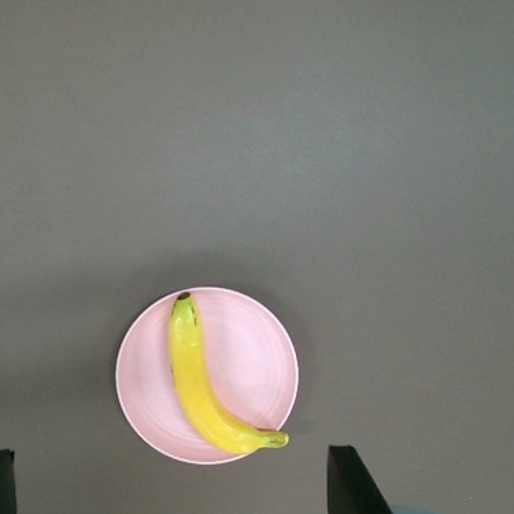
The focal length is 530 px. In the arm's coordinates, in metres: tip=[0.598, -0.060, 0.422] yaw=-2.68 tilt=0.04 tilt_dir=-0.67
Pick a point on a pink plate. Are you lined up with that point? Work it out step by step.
Pink plate: pixel (250, 351)
Spot straight below the gripper: (198, 287)
Gap right in the picture ≈ 0.056 m
Gap up in the picture ≈ -0.073 m
Picture right, in the arm's axes = (cos(yaw), sin(yaw)) = (cos(-2.68), sin(-2.68)) = (-0.895, -0.445)
Picture up, in the arm's axes = (-sin(yaw), cos(yaw)) = (0.445, -0.895)
Move = gap right · picture right + gap up · picture up = 0.056 · (-0.895, -0.445) + (-0.073) · (0.445, -0.895) = (-0.083, 0.040) m
New position = tip + move = (0.598, -0.060) + (-0.083, 0.040) = (0.515, -0.020) m
Distance to move = √((-0.083)² + 0.040²) = 0.092 m
Lined up (within 0.02 m)? 0.092 ≥ 0.02, so no
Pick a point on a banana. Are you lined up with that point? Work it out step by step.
Banana: pixel (222, 429)
Spot straight below the gripper: (198, 287)
Gap right in the picture ≈ 0.024 m
Gap up in the picture ≈ -0.149 m
Picture right, in the arm's axes = (cos(yaw), sin(yaw)) = (cos(-2.68), sin(-2.68)) = (-0.895, -0.445)
Picture up, in the arm's axes = (-sin(yaw), cos(yaw)) = (0.445, -0.895)
Move = gap right · picture right + gap up · picture up = 0.024 · (-0.895, -0.445) + (-0.149) · (0.445, -0.895) = (-0.088, 0.123) m
New position = tip + move = (0.598, -0.060) + (-0.088, 0.123) = (0.510, 0.063) m
Distance to move = √((-0.088)² + 0.123²) = 0.151 m
Lined up (within 0.02 m)? 0.151 ≥ 0.02, so no
